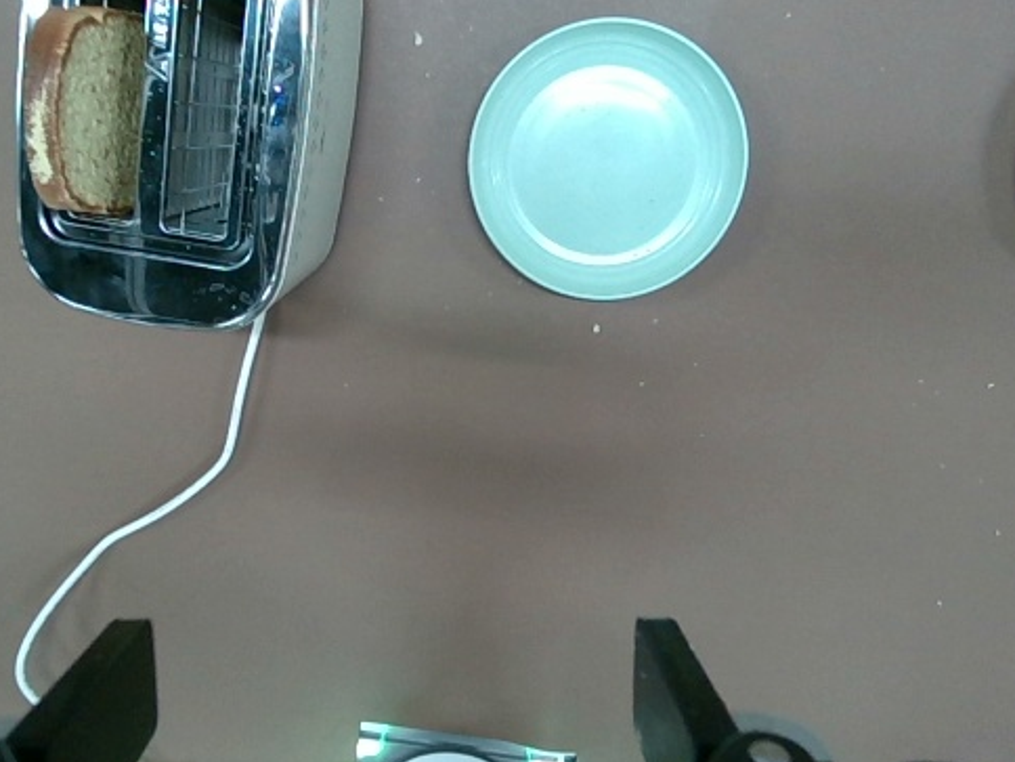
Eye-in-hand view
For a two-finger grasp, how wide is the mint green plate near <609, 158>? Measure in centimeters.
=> Close to 19.9 centimeters.
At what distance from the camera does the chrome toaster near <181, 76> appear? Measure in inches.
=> The chrome toaster near <181, 76> sits about 17.1 inches away.
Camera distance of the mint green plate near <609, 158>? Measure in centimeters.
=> Approximately 59.6 centimeters.
